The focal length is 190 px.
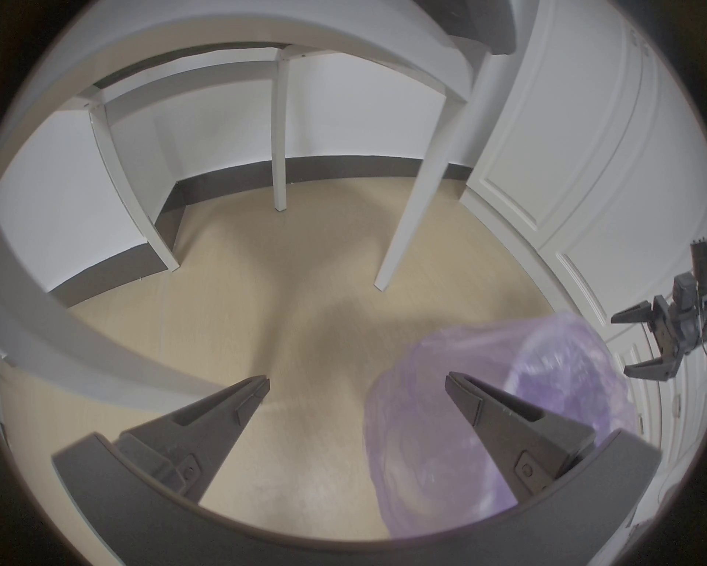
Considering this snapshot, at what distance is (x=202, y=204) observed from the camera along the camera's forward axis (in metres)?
0.490

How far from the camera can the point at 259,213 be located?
1.624ft

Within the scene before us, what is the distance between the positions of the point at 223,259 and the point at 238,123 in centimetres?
39.5

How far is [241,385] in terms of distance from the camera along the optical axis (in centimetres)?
7.5

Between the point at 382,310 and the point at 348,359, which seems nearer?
the point at 348,359

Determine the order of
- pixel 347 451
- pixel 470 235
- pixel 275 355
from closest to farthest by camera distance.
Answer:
pixel 347 451 < pixel 275 355 < pixel 470 235

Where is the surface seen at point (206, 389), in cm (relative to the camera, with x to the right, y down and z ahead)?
(-24.2, 17.4, 24.2)

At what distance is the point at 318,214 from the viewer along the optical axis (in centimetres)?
52.7

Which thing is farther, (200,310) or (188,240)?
(188,240)

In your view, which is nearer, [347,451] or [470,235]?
[347,451]

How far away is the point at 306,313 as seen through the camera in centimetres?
35.3

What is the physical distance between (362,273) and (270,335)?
0.230 meters

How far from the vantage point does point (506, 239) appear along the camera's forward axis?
0.599 m

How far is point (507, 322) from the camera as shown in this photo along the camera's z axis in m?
0.413

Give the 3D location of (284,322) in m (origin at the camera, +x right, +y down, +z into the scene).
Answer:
(-0.125, 0.071, 0.335)

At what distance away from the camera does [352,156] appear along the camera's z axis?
621 mm

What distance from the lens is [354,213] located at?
55.4cm

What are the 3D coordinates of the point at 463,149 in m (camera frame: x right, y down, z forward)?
(0.561, -0.682, 0.752)

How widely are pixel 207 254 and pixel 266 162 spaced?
34.5 cm

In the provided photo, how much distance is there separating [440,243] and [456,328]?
277 mm

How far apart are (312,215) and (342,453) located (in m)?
0.546

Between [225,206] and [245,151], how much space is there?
179 millimetres

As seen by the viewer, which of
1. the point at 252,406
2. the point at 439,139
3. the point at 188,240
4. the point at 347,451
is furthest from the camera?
the point at 188,240
